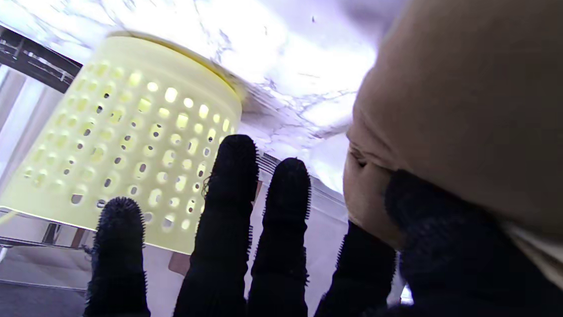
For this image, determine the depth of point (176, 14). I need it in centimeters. approx. 19.9 cm
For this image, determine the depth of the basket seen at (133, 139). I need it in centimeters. approx. 22.0 cm
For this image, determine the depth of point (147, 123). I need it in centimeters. approx. 22.6 cm
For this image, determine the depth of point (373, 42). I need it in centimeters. approx. 16.8 cm
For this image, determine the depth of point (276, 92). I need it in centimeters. approx. 27.7 cm
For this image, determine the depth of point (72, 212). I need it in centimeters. approx. 19.5 cm
